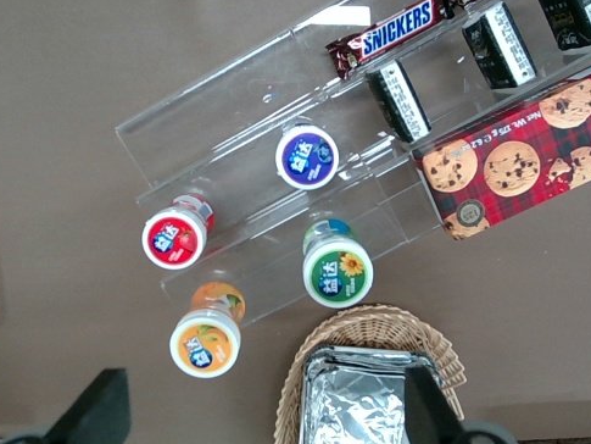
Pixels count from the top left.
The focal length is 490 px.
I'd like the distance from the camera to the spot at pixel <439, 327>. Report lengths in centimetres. 63.3 centimetres
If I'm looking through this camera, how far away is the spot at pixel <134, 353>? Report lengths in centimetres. 64.3 centimetres
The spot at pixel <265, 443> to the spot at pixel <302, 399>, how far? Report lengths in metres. 0.132 metres
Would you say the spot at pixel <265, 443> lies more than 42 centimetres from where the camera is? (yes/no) yes
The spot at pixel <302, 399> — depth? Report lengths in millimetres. 589 millimetres
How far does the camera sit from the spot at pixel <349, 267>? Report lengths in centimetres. 37.6 centimetres
